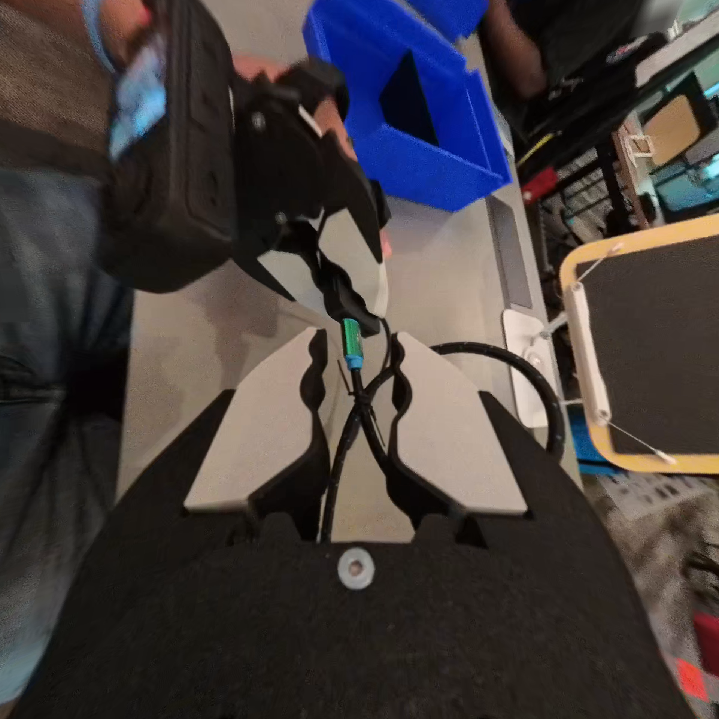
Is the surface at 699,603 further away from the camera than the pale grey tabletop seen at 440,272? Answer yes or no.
Yes.

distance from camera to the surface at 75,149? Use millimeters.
Depth: 832 millimeters.

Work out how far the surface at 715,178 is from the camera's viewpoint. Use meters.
The depth is 3.756 meters.

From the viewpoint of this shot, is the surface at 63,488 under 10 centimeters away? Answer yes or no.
No.

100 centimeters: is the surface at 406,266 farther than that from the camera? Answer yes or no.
No.

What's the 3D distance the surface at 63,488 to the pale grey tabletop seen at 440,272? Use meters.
0.523 meters or so.

